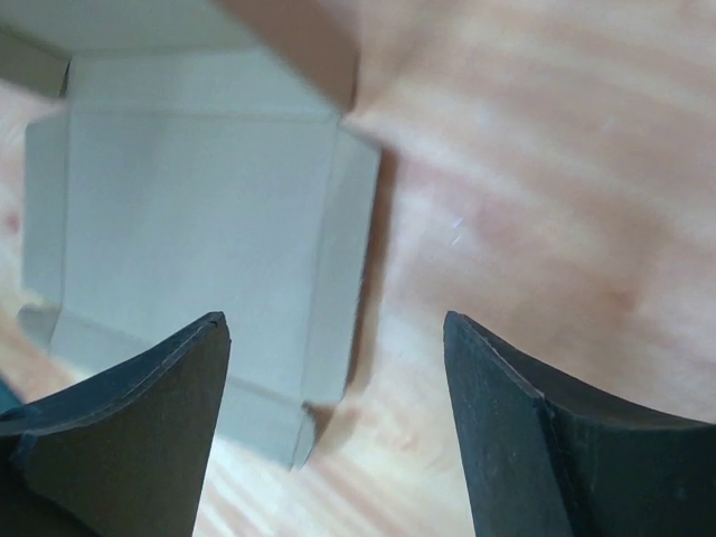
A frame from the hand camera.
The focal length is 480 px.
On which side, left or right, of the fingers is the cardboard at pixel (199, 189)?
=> Left!
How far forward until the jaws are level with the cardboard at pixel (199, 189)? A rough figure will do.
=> 11cm forward.
